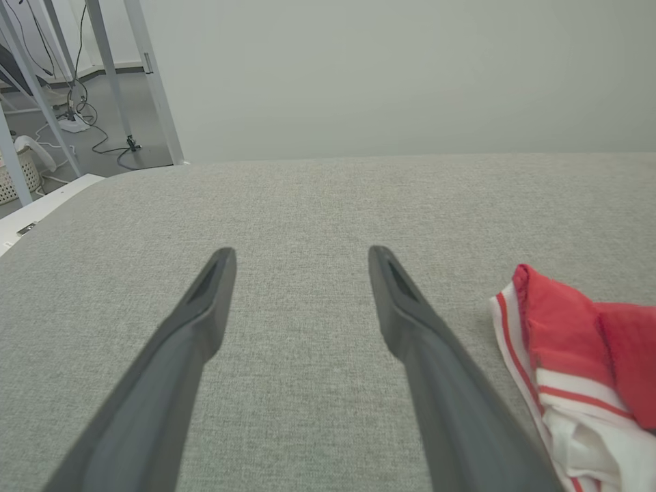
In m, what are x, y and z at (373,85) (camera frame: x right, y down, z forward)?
(0.071, -0.255, 0.528)

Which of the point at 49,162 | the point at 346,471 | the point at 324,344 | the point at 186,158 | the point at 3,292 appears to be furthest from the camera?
the point at 49,162

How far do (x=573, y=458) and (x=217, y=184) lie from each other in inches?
12.83

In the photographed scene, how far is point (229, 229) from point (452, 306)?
17.3 cm

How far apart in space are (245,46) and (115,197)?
1.067 ft

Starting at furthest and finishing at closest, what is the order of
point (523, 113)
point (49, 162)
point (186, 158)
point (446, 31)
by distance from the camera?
point (49, 162) > point (186, 158) > point (523, 113) > point (446, 31)

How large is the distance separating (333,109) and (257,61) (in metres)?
0.145

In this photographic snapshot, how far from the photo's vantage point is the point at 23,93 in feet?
5.186

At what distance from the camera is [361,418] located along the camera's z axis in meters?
0.161

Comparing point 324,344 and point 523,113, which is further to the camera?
point 523,113

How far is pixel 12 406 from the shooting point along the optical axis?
158 mm

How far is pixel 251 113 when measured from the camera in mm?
563

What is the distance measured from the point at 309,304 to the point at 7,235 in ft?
2.283

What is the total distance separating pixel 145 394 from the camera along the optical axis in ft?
0.196

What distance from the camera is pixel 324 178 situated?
338mm

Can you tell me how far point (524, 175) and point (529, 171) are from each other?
0.014 metres

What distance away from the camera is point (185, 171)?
37.0 centimetres

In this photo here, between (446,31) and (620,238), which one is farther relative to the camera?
(446,31)

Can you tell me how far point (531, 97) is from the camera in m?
0.532

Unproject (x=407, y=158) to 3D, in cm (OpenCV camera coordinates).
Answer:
(8.9, -9.9, 38.5)

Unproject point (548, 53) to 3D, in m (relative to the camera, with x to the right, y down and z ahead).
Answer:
(0.315, -0.276, 0.491)

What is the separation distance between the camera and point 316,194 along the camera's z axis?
30.9cm

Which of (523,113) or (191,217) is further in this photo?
(523,113)
